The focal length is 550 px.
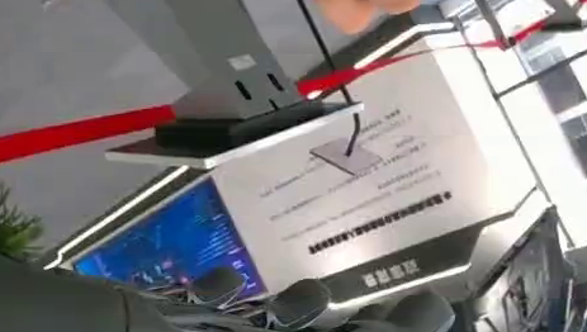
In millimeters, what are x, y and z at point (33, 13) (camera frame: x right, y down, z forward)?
(-1082, -637, 2276)

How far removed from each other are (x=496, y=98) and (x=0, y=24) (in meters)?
4.94

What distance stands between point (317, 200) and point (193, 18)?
16.111ft

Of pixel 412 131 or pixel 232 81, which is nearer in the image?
pixel 232 81

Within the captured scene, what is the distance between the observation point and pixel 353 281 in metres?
5.91

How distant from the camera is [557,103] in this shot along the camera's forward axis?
561.5 centimetres

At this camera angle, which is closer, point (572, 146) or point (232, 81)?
point (232, 81)

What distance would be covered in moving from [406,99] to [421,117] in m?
0.23

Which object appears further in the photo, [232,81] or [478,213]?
[478,213]

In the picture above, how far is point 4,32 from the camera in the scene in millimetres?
2315

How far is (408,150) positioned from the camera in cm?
544.9

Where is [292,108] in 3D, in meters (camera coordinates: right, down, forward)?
(-0.003, -0.119, 1.135)

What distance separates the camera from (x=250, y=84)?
1.10 m

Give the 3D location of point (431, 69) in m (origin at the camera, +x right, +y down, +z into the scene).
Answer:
(1.316, -0.924, 5.258)

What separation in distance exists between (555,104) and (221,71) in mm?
5376

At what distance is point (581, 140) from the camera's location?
5567 millimetres

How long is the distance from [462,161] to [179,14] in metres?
4.57

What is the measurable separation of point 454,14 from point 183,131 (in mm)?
5323

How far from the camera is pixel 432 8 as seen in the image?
563.4cm

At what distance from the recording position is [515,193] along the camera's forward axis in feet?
17.14

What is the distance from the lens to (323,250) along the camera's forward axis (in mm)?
5988
